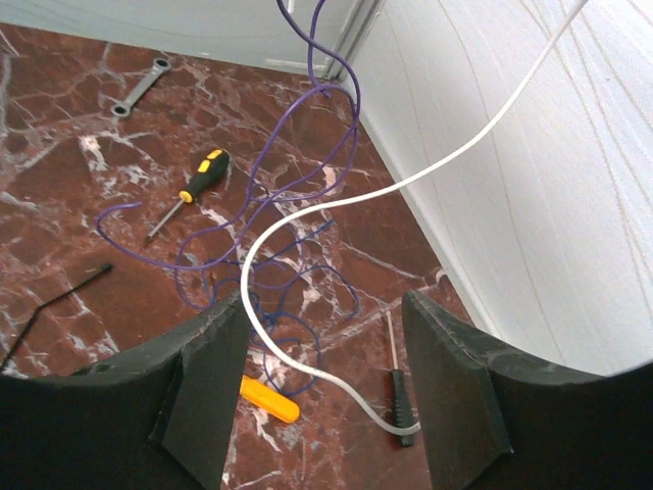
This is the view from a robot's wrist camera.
Work out whether the spot at x=71, y=191 or the spot at x=212, y=379 is the more distant one.
=> The spot at x=71, y=191
What depth would a depth sensor at the camera report for the spot at x=585, y=83? [millimetres]
=> 414 mm
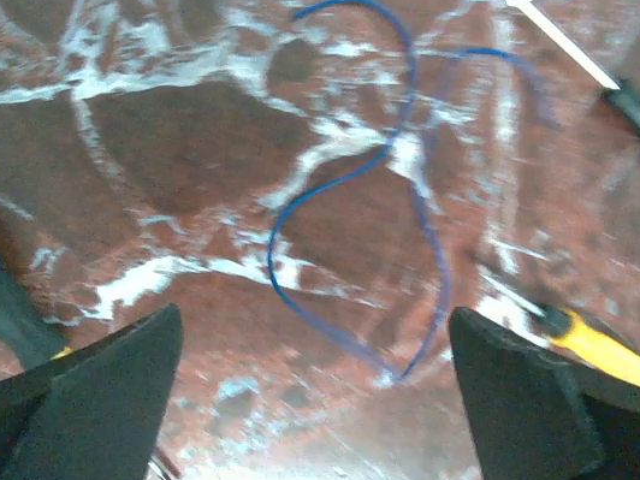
Work out whether the spot at x=143, y=57 or the spot at x=374, y=336 is the more distant one.
=> The spot at x=374, y=336
What depth would a depth sensor at the camera report for the spot at x=377, y=256? [millimetres]
=> 220 mm
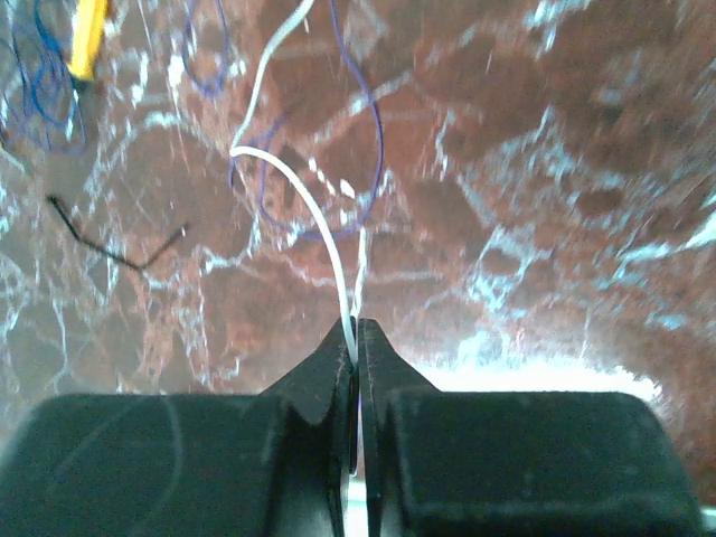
Work out whether the spot at x=687, y=227 or the spot at x=273, y=245 is the more distant one.
=> The spot at x=273, y=245
What depth would a depth sensor at the camera report for the spot at x=208, y=143? [millimetres]
=> 325 mm
